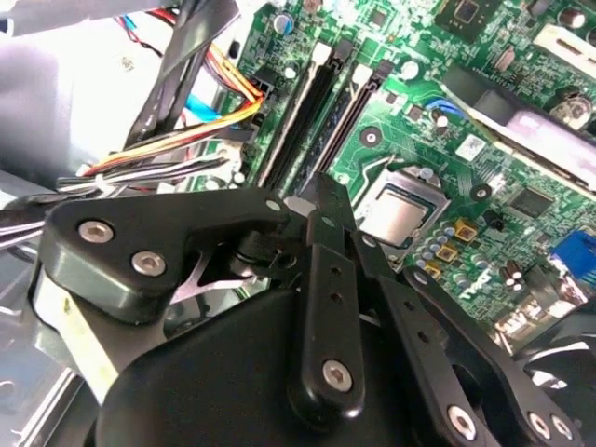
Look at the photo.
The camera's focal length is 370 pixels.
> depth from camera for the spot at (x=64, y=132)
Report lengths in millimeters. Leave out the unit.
235
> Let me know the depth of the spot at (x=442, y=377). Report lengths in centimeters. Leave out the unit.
7.6
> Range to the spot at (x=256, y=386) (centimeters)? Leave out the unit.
6.4
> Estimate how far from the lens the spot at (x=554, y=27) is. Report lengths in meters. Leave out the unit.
0.159
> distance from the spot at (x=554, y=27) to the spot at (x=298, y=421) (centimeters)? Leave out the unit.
19.0
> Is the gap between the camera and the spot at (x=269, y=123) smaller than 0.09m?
No.
